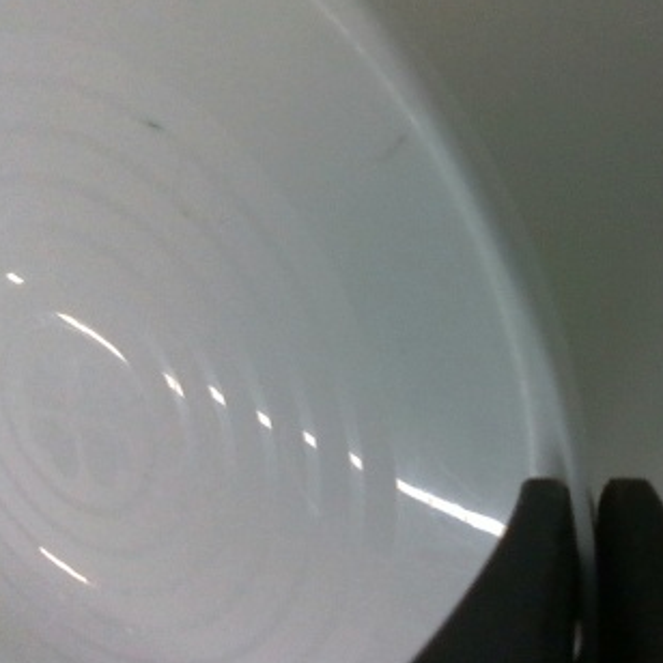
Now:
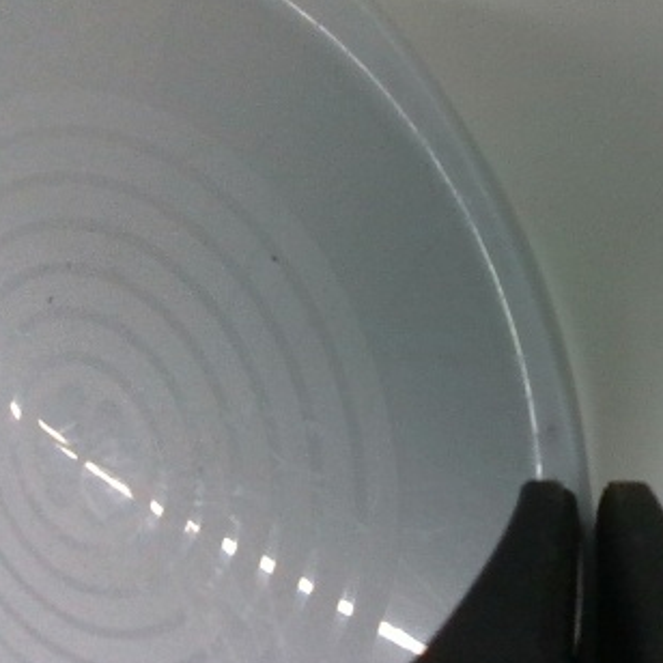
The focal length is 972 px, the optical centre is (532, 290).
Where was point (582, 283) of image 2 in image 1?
[530, 72]
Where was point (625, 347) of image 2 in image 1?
[607, 160]
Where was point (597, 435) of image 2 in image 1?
[582, 297]
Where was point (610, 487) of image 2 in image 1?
on the gripper
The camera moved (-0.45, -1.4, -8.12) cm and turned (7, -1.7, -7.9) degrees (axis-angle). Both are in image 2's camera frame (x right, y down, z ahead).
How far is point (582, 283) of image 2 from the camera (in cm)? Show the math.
In image 1: (530, 72)
Lens distortion: small
Without the rotation = (530, 72) rotated by (-7, 1.7, 7.9) degrees = (580, 197)
Disparity in y = 197 − 283 = -86 px
Pixels from centre = 197 − 290 = -93 px
Depth = (focal length × move down − pixels from centre × move ahead) ÷ disparity = (972 × (-1.4) − (-93) × (-8.12)) ÷ (-86) = (-1360.8 − 755.16) ÷ (-86) = -2115.96 ÷ (-86) = 24.6 cm
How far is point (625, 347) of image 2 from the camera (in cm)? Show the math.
In image 1: (607, 160)
Lens distortion: small
Without the rotation = (607, 160) rotated by (-7, 1.7, 7.9) degrees = (644, 292)
Disparity in y = 292 − 347 = -55 px
Pixels from centre = 292 − 290 = 2 px
Depth = (focal length × move down − pixels from centre × move ahead) ÷ disparity = (972 × (-1.4) − 2 × (-8.12)) ÷ (-55) = (-1360.8 − (-16.24)) ÷ (-55) = -1344.56 ÷ (-55) = 24.4 cm
